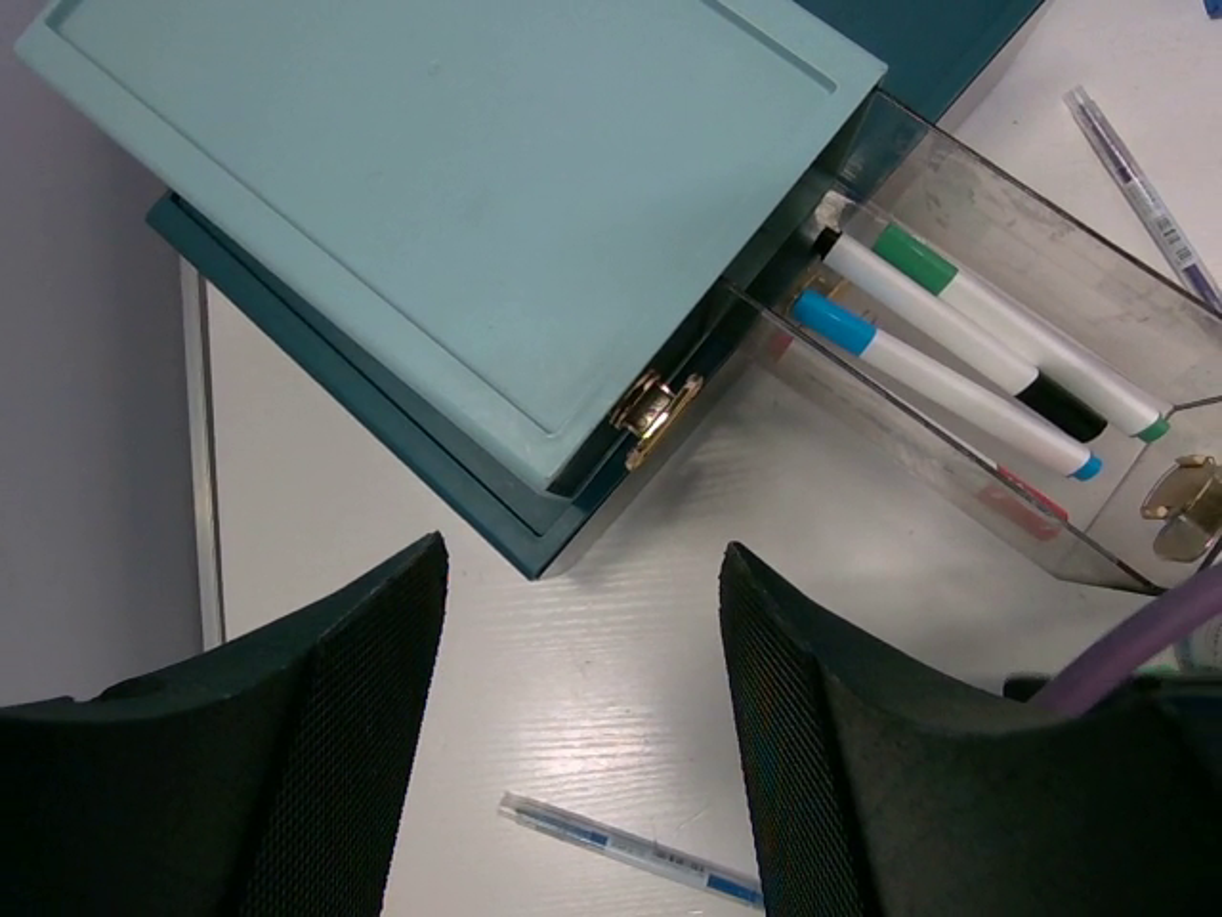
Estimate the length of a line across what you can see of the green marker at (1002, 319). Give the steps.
Real span ≈ 12.1 cm
Endpoints: (881, 236), (1166, 432)
Span in the image = √((1166 − 881)² + (432 − 236)²) = 346 px
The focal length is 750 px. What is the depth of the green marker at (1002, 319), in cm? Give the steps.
Depth = focal length × real span / span in the image = 750 × 12.1 / 346 = 26.2 cm
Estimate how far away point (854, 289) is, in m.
0.28
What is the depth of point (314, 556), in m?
0.38
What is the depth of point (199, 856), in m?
0.07
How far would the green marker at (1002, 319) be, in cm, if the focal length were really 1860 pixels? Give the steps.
Depth = focal length × real span / span in the image = 1860 × 12.1 / 346 = 65.0 cm
